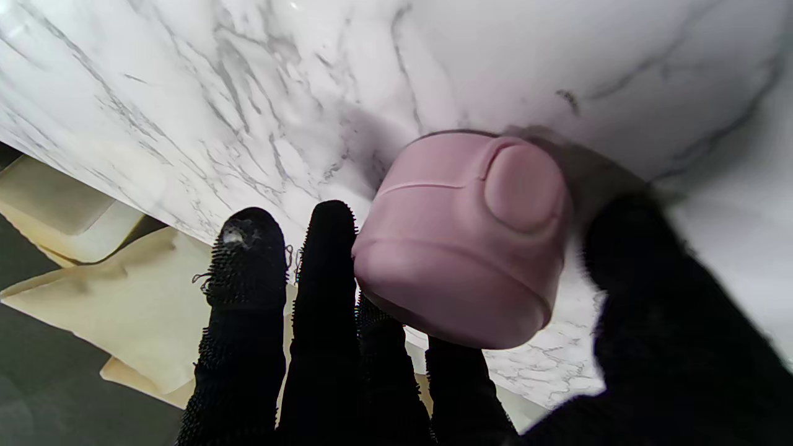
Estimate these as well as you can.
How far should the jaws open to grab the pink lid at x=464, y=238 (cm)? roughly 4.9 cm
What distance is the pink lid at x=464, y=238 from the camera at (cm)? That's 7.9 cm.
